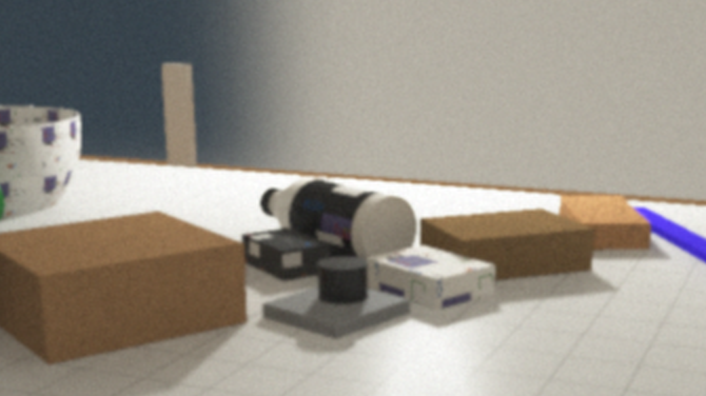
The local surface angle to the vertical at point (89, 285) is 0°.
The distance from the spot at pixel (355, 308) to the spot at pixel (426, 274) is 0.071 m.
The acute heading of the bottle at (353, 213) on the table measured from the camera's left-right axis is 50°.
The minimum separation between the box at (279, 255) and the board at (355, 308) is 0.058 m.
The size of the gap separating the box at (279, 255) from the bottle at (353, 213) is 0.010 m.
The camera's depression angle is 11°.
